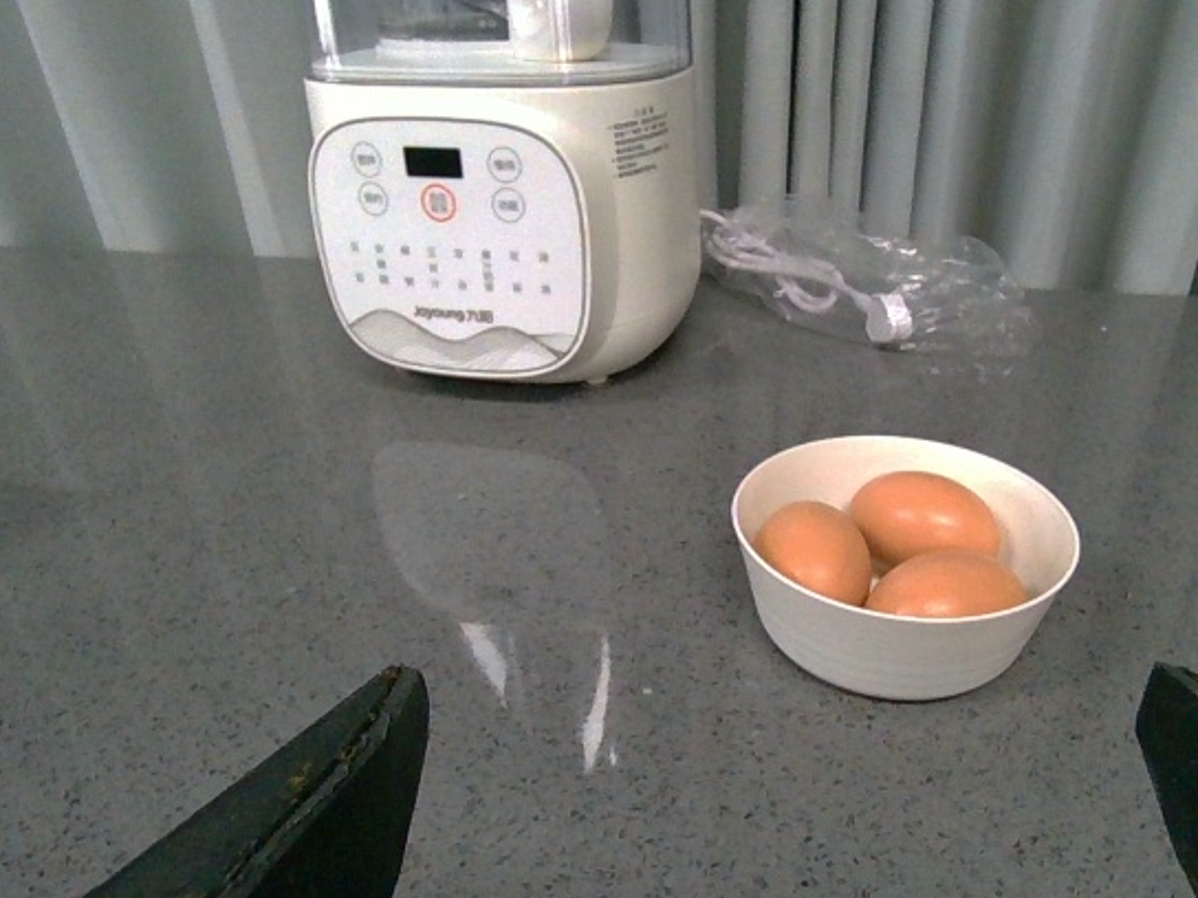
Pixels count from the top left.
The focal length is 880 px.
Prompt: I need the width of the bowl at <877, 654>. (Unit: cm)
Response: 10.6

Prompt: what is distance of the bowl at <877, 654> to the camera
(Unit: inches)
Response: 10.7

